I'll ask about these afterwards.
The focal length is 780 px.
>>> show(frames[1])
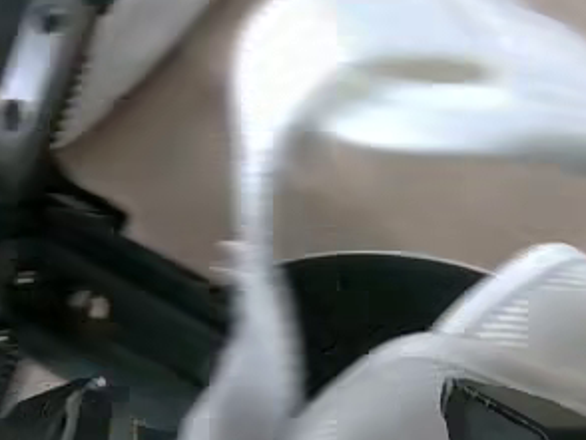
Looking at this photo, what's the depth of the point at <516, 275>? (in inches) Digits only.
4.6
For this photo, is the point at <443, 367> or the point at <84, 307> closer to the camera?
point at <443, 367>
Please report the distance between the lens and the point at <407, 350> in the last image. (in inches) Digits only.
4.4
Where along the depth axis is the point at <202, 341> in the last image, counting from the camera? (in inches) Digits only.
6.0
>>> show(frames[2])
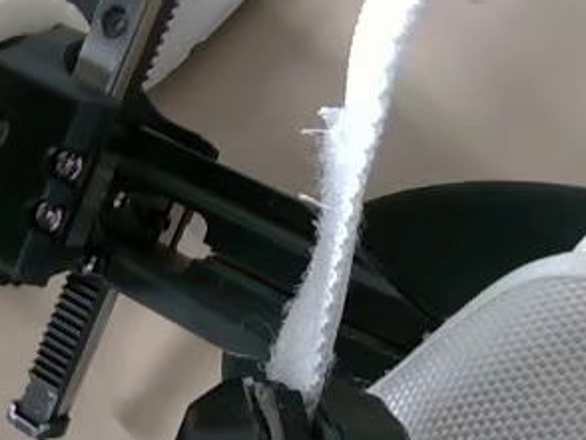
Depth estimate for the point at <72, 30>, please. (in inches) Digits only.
6.6
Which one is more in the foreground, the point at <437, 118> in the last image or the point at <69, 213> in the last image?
point at <69, 213> in the last image
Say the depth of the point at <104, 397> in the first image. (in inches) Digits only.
3.3
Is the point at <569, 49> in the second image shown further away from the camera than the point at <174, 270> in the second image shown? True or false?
True
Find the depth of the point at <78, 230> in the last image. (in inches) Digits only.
5.6
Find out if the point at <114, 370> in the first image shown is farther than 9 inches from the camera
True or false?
False
